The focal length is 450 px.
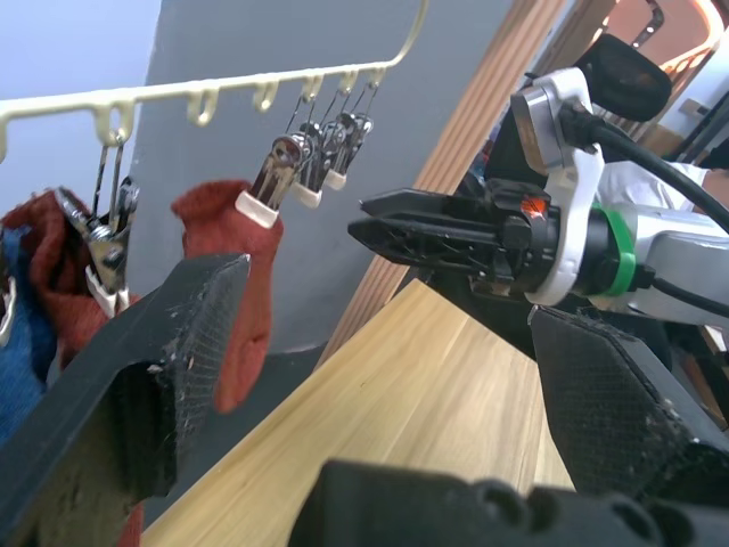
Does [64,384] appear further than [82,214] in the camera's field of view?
No

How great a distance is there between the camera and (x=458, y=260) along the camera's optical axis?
23.6 cm

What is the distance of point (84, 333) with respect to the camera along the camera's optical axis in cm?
13.8

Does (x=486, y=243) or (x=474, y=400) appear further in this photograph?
(x=474, y=400)

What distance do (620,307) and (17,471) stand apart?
0.903 ft

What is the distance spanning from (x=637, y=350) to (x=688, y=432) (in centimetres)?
1.7

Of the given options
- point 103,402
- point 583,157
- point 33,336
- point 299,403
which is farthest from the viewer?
point 299,403

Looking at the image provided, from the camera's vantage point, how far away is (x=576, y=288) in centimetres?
24.8

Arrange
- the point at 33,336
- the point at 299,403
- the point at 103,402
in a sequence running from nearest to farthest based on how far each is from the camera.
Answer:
the point at 103,402
the point at 33,336
the point at 299,403

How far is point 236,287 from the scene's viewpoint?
0.322 feet

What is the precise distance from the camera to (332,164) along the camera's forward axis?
0.224m

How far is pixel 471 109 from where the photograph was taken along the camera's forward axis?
47.2 centimetres

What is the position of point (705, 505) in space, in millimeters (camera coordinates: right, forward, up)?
(51, 64, -34)

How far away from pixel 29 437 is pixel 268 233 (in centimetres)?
17.2

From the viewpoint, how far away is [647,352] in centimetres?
7.6

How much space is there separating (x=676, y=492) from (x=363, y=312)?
24.67 inches

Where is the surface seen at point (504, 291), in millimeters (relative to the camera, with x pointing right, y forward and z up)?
(81, 247, -8)

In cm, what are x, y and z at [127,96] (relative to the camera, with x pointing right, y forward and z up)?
(-5.8, 11.1, 4.5)

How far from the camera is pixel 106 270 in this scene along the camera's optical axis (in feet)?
0.446

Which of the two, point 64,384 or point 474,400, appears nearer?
point 64,384

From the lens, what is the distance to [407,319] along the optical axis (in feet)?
1.984

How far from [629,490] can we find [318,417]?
36.2cm

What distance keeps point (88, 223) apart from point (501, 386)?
0.493 metres
